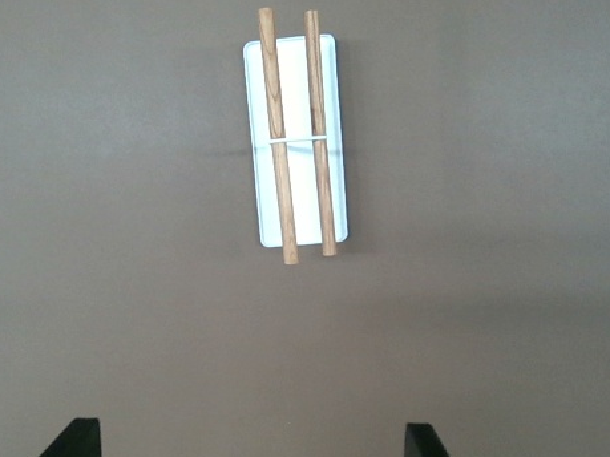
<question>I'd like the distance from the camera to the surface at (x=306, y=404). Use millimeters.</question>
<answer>Depth: 661 millimeters.</answer>
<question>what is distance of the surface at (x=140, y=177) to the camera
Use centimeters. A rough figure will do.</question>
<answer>About 63 centimeters from the camera.</answer>
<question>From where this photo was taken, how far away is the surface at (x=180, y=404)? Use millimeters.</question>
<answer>660 millimeters, roughly.</answer>
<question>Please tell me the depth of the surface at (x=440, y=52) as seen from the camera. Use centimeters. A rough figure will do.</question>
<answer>I'd say 61 centimeters.</answer>
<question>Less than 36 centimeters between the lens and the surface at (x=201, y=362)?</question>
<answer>nope</answer>
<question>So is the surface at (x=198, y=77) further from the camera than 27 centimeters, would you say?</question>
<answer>yep</answer>
